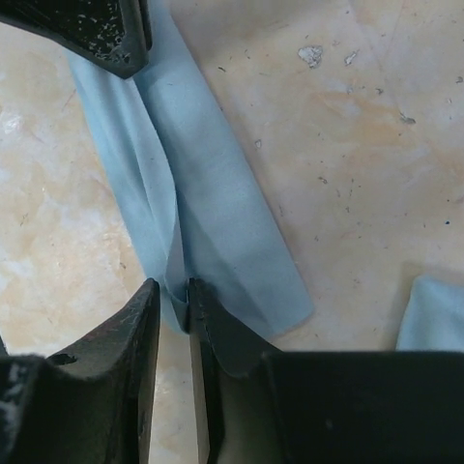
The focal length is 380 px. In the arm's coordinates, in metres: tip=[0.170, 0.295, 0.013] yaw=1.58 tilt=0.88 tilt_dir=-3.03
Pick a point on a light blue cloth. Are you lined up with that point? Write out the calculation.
Light blue cloth: pixel (199, 219)
Spot straight below the gripper: (176, 286)
Gap right in the picture ≈ 0.009 m
Gap up in the picture ≈ 0.027 m
Picture right, in the arm's axes = (cos(yaw), sin(yaw)) = (cos(1.58), sin(1.58)) = (-0.009, 1.000)
Picture up, in the arm's axes = (-sin(yaw), cos(yaw)) = (-1.000, -0.009)
Move = gap right · picture right + gap up · picture up = 0.009 · (-0.009, 1.000) + 0.027 · (-1.000, -0.009) = (-0.027, 0.009) m
Goal = tip + move = (0.170, 0.295) + (-0.027, 0.009) = (0.143, 0.304) m
Distance to move = √((-0.027)² + 0.009²) = 0.028 m
Lined up (within 0.02 m)? 0.028 ≥ 0.02, so no
